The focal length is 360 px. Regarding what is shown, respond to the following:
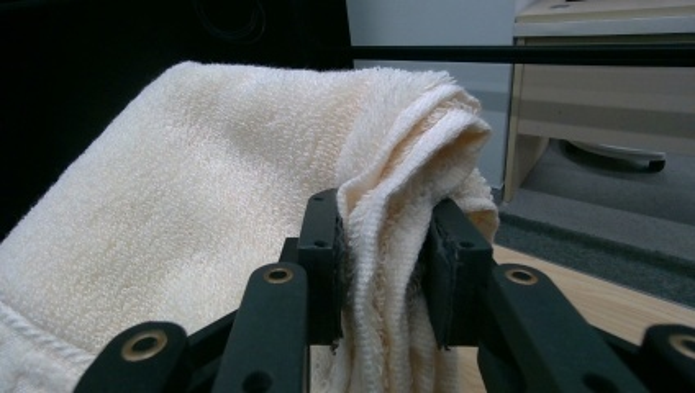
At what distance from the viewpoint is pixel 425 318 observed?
3.39 inches

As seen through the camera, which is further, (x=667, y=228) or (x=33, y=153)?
(x=667, y=228)

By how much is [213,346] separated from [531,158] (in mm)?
1790

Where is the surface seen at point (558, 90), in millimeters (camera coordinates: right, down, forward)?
(707, -352, 1184)

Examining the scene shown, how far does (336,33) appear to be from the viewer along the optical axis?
1259 millimetres

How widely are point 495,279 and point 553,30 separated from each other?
1299 millimetres

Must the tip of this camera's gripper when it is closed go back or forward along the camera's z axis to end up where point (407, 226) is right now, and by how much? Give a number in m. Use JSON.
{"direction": "back", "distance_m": 0.032}

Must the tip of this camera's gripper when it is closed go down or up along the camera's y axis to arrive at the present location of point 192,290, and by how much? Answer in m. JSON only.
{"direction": "down", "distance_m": 0.019}

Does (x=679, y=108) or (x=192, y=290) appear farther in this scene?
(x=679, y=108)

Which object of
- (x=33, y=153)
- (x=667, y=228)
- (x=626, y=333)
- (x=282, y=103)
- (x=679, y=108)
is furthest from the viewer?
(x=667, y=228)

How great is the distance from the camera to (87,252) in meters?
0.099

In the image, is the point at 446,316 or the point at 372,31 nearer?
the point at 446,316

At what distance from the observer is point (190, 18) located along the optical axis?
3.684ft

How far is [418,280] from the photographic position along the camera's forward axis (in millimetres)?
87

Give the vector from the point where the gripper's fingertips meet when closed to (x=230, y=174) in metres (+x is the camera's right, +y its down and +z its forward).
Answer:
(-0.046, -0.014, 0.002)

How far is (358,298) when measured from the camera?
0.077m

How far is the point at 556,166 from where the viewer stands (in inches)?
65.72

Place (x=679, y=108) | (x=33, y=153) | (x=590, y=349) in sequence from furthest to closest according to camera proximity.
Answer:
(x=679, y=108), (x=33, y=153), (x=590, y=349)

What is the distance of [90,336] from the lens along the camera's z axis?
9.0 centimetres

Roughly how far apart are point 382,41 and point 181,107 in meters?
1.312

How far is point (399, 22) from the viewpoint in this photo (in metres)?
1.251

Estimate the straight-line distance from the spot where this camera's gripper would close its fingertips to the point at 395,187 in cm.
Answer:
3.6

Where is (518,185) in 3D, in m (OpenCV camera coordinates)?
(0.757, -0.045, 1.563)

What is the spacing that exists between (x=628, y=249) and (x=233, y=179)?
4.879 ft

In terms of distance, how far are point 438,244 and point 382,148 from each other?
0.97 inches

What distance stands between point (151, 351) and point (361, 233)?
4.4 cm

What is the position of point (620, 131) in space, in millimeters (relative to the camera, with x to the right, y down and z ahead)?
(881, -207, 1138)
